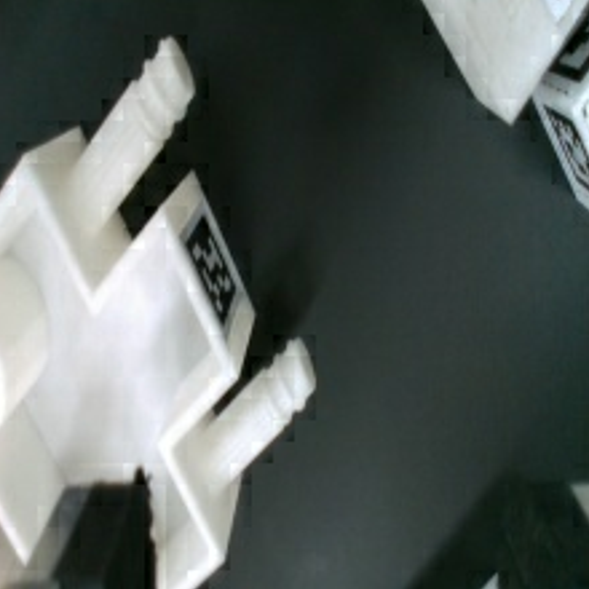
Question: Please report the distance between the lens and the point at (17, 196).
Answer: ~136 mm

Question: Roughly how far is the point at (510, 461) from the point at (445, 408) in the actual scene?
Answer: ~29 mm

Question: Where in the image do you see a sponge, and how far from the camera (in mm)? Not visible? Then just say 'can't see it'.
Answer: can't see it

Question: Could you check if the tag at (212, 269) is closer to the camera than 84 mm? True or false? Not visible? Then just say 'can't see it'.
Answer: false

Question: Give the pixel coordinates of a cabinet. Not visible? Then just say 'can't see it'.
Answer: can't see it

